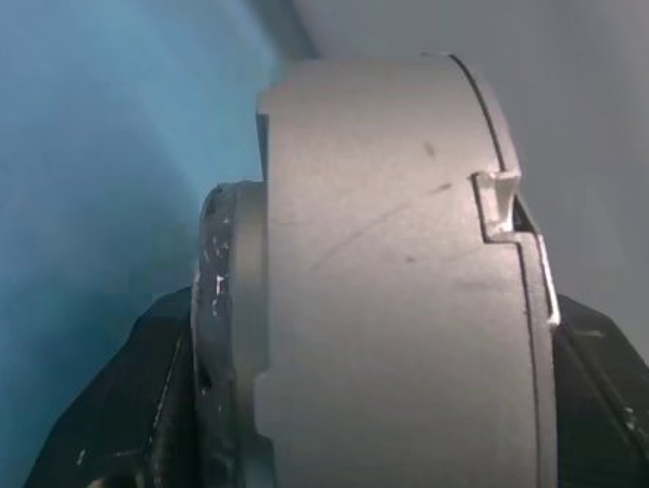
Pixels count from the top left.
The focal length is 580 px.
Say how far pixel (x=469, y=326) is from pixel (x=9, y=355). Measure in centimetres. about 9.3 centimetres
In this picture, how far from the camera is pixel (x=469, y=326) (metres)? about 0.063 metres
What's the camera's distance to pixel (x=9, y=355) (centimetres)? about 11.1 centimetres
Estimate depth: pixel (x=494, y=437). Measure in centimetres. about 6.2 centimetres
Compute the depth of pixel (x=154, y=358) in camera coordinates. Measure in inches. about 2.9 inches
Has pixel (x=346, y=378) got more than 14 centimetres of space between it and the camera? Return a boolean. false
